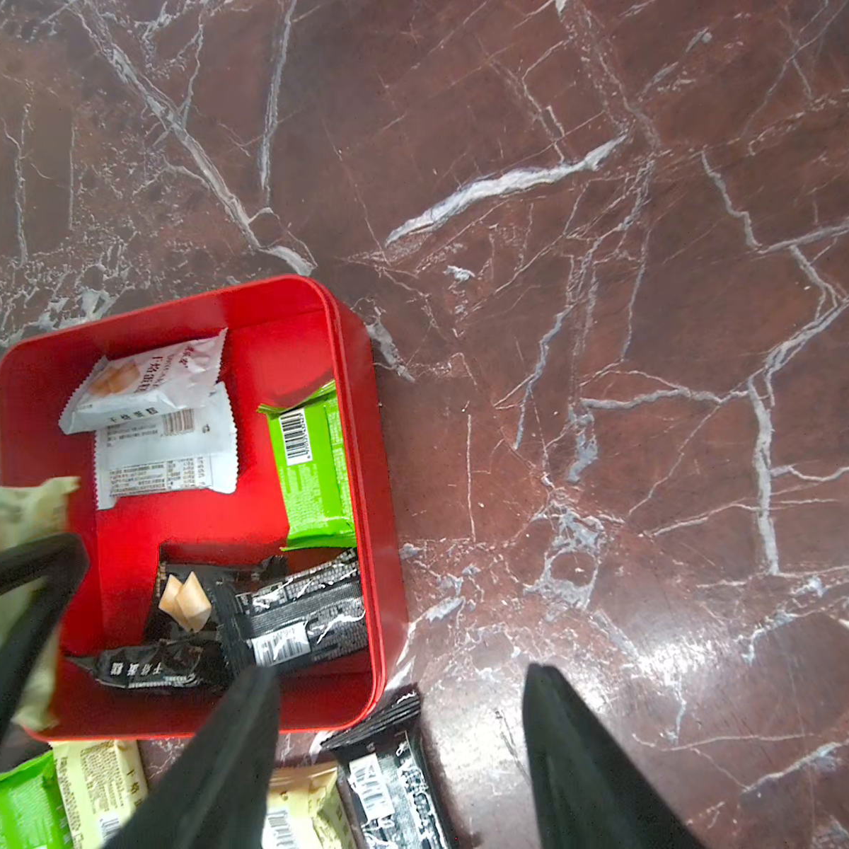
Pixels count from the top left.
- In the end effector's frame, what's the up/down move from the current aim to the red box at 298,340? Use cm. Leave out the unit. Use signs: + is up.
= 0.3
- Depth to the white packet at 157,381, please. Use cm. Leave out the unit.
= 25.6
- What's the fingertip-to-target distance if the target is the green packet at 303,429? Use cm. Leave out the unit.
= 17.1
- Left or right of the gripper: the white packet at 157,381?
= left
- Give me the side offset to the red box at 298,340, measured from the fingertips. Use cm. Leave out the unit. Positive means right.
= -5.9
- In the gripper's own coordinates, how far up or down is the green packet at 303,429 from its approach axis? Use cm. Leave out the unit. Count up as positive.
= -3.0
